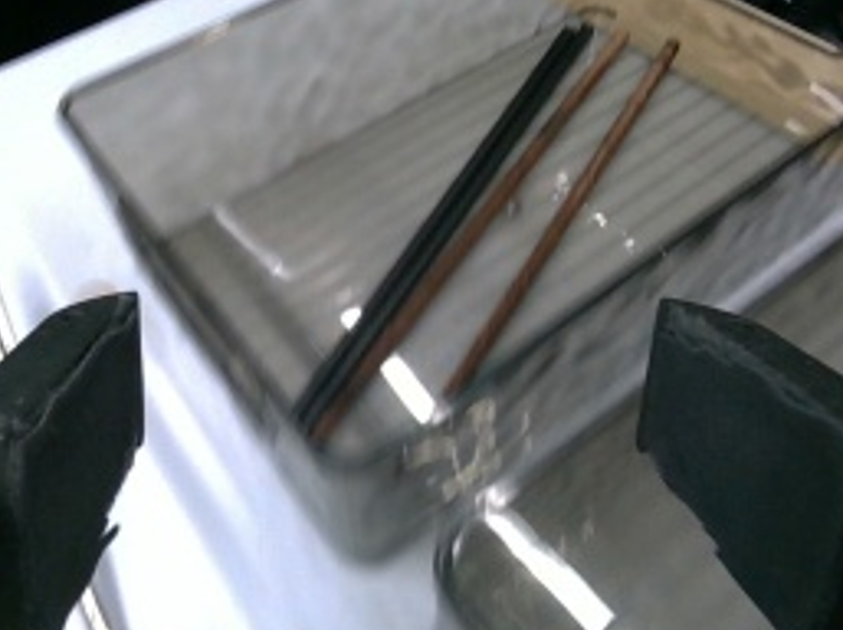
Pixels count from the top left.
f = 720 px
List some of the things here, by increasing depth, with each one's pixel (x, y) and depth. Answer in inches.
- black chopstick: [332, 375], 9.3 in
- brown wooden chopstick: [487, 339], 9.3 in

